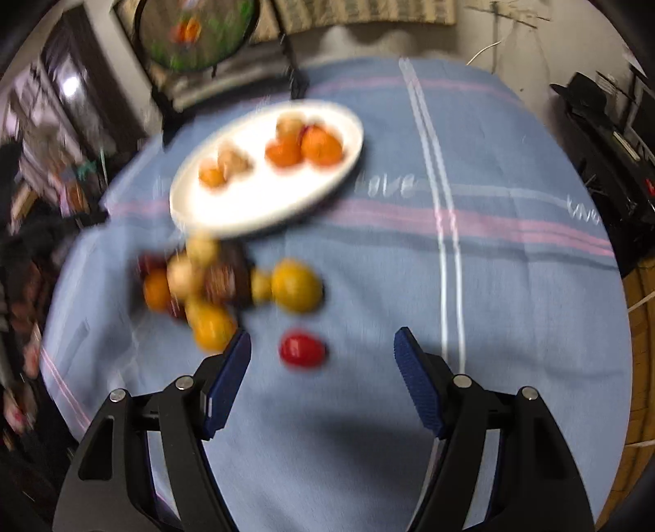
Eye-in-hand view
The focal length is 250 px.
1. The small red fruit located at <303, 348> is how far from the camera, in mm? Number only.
163
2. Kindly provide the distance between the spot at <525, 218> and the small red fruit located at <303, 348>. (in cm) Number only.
23.5
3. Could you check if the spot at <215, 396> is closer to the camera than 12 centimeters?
yes
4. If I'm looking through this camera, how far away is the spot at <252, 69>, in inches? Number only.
34.8
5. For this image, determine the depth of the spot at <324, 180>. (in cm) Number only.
26.3
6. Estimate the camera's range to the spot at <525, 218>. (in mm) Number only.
185
